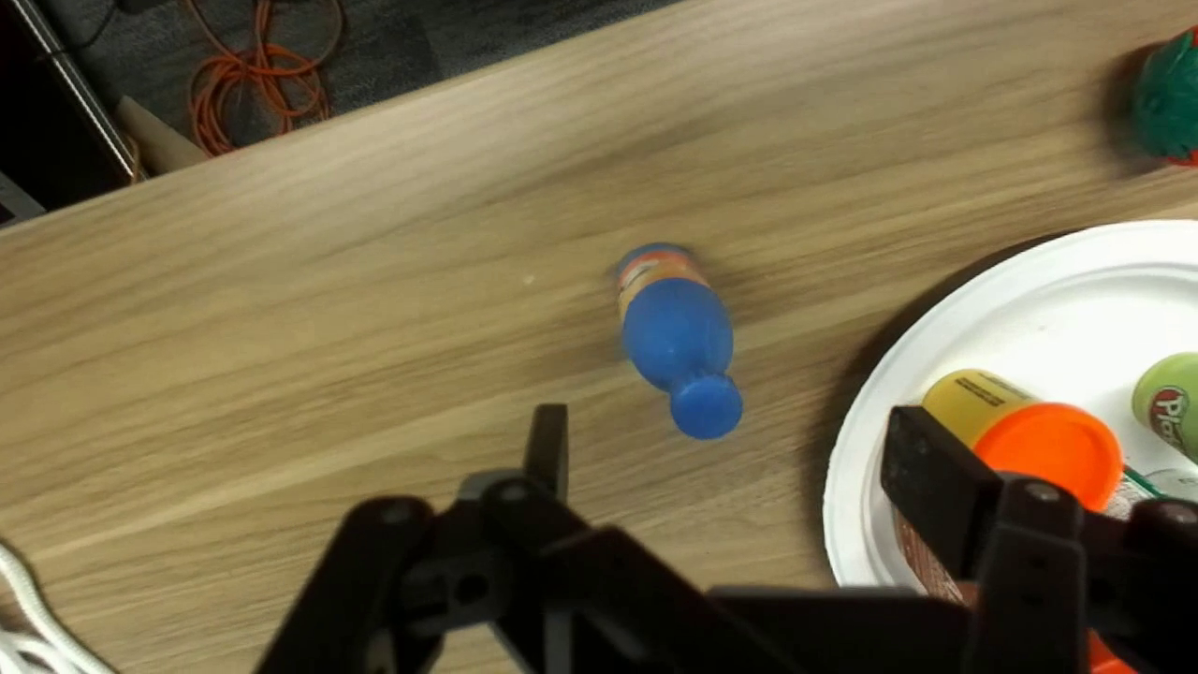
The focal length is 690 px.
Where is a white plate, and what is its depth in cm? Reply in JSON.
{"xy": [1074, 312], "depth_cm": 27.5}
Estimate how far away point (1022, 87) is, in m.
0.245
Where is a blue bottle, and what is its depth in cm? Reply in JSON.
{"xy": [676, 321], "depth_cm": 19.1}
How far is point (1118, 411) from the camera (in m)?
0.293
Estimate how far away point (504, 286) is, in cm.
26.4
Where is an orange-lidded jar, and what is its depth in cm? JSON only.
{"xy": [1037, 438], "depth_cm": 23.5}
